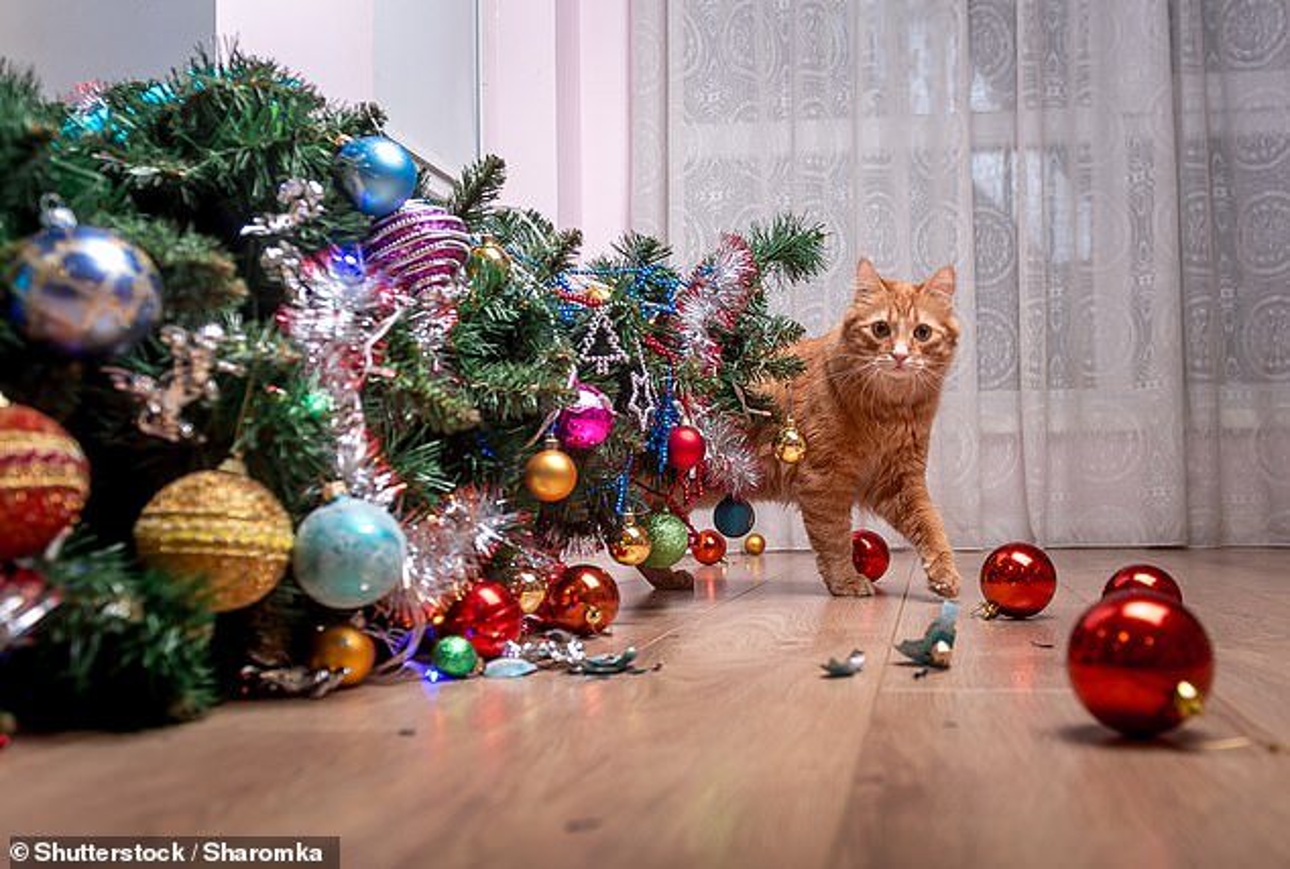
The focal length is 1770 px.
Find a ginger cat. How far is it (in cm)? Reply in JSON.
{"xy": [865, 426], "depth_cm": 171.3}
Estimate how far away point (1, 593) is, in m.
0.897
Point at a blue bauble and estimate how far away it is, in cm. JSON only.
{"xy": [84, 292], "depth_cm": 91.6}
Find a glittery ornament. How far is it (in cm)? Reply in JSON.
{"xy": [218, 534], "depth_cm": 97.5}
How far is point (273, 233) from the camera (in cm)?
108.6
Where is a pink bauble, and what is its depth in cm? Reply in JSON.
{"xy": [418, 247], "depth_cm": 121.4}
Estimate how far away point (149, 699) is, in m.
0.974
